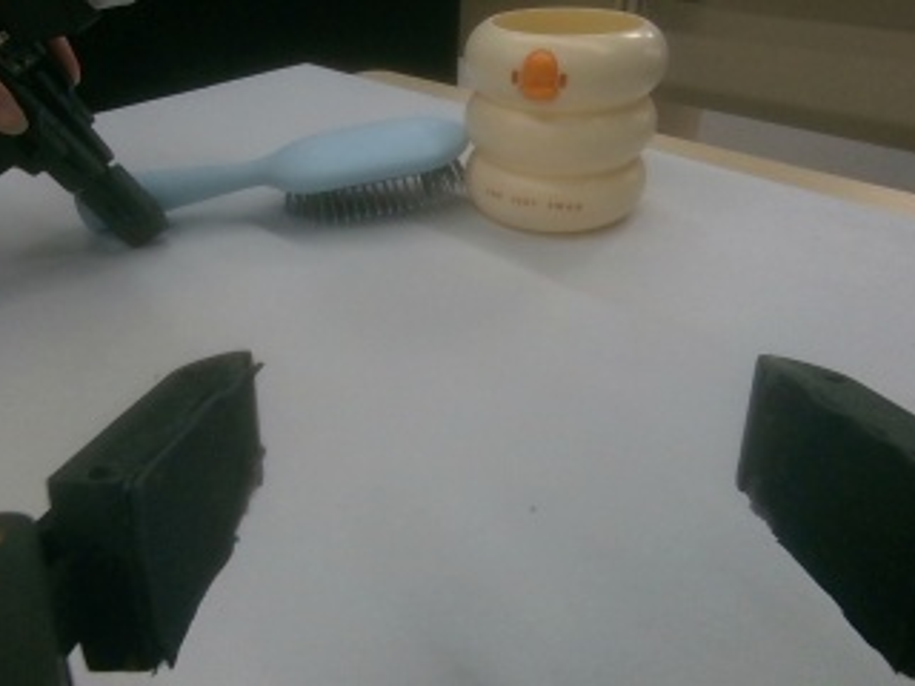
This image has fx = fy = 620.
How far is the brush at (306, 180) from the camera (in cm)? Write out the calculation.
True size ≈ 4.6 cm
Edges: (298, 140), (314, 218)
Size in the image = √((314 - 298)² + (218 - 140)²) = 80 px
Depth = focal length × true size / size in the image = 620 × 4.6 / 80 = 35.6 cm
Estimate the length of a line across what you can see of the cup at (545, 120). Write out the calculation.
True size ≈ 9.8 cm
Edges: (467, 120), (656, 120)
Size in the image = 656 - 467 = 189 px
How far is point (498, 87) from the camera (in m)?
0.306
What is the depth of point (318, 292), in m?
0.300
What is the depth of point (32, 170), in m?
0.294
